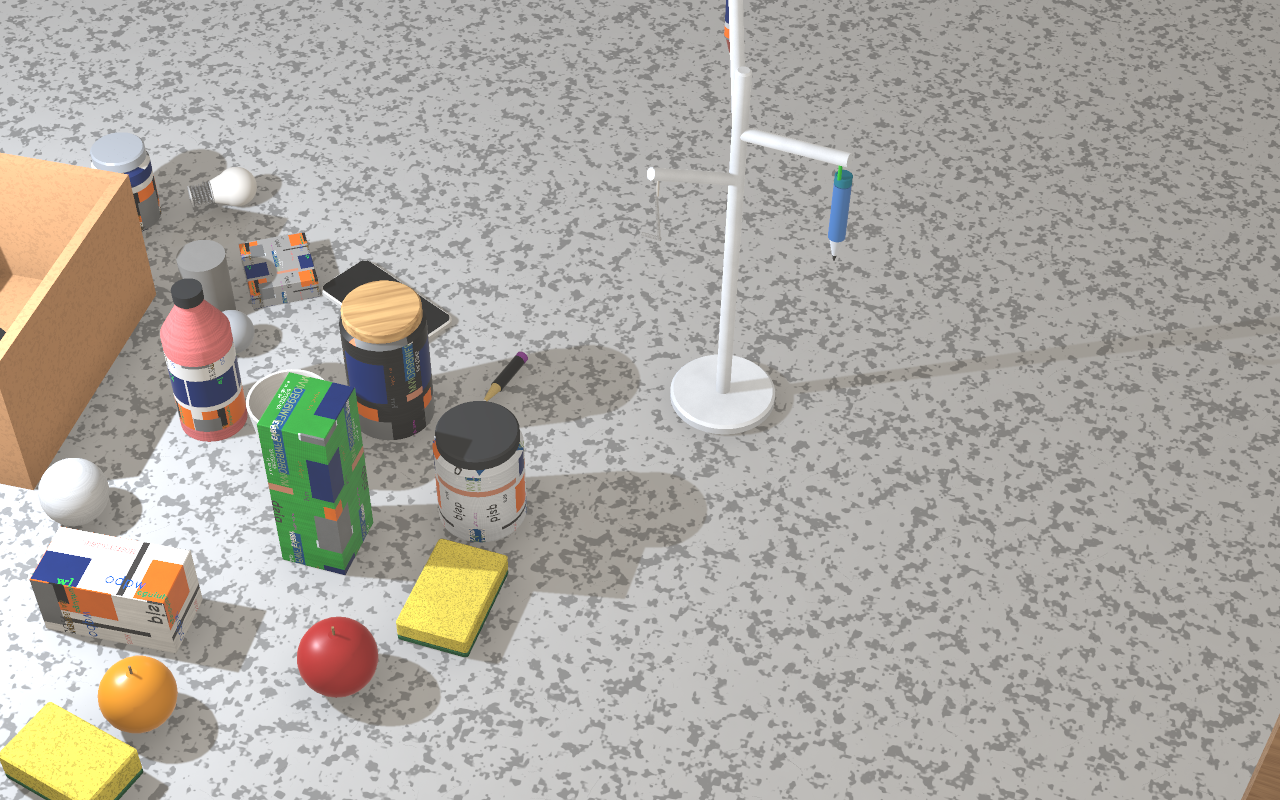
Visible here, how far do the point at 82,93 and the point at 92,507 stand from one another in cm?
73.5

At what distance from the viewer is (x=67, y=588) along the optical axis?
1.692 m

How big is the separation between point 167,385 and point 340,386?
1.148 ft

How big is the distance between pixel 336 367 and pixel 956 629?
0.713 m

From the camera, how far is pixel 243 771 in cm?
164.2

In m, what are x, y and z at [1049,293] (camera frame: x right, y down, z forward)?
(0.460, -0.120, 2.095)

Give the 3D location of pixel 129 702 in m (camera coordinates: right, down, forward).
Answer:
(-0.446, 0.264, 1.626)

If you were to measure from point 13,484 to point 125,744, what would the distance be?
0.377m

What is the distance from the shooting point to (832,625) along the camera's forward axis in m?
1.764

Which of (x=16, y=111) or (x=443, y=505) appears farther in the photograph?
(x=16, y=111)

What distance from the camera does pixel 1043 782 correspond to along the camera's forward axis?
164.6 cm

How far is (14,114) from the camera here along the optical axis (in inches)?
90.44

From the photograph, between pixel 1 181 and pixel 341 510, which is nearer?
pixel 341 510

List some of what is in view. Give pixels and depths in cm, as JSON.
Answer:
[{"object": "bottle", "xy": [202, 365], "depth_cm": 184.1}, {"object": "jar", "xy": [388, 359], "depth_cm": 183.3}]

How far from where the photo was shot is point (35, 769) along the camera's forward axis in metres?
1.600

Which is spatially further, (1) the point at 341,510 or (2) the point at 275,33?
(2) the point at 275,33

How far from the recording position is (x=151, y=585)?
5.551ft

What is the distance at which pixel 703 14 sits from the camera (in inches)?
97.21
